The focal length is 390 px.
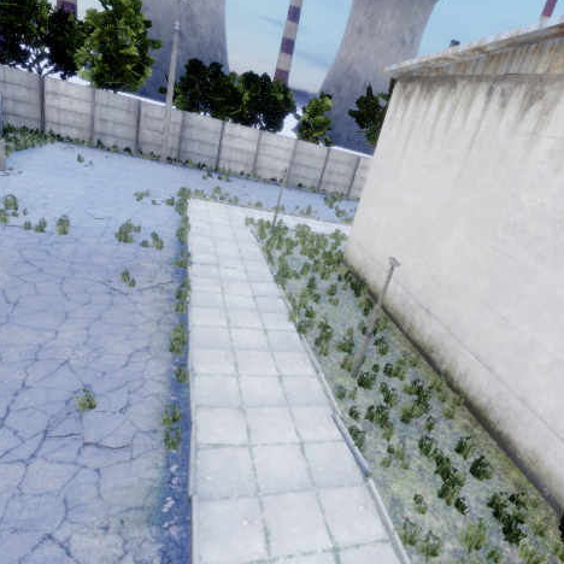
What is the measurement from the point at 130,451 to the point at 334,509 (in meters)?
3.54

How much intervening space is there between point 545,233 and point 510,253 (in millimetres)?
966

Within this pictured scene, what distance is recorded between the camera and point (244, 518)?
6055mm

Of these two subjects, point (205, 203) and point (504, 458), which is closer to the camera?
point (504, 458)

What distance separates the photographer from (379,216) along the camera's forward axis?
1490cm

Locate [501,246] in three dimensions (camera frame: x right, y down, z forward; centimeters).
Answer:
(544, -88, 903)

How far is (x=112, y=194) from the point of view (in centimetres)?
1920

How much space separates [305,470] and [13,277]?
906 cm

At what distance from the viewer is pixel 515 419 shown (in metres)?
8.27

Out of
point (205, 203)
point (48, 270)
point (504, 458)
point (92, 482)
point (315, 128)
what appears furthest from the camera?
point (315, 128)

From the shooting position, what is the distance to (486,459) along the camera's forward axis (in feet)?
26.7

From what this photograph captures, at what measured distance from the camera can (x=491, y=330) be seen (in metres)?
9.13

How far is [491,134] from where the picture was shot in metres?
9.70

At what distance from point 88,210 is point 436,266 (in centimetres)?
1386

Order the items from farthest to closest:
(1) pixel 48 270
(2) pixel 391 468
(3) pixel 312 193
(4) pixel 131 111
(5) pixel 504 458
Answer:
(3) pixel 312 193 → (4) pixel 131 111 → (1) pixel 48 270 → (5) pixel 504 458 → (2) pixel 391 468

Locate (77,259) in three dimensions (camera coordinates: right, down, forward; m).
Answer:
(-6.22, -0.71, 12.49)

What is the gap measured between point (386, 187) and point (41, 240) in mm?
12063

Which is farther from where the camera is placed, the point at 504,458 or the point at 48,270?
the point at 48,270

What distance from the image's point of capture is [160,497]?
614 cm

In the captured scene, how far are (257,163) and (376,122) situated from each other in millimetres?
14864

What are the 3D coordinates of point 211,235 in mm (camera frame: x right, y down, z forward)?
(-2992, -2047, 17120)

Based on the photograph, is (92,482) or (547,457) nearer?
(92,482)

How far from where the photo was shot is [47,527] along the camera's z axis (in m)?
5.50
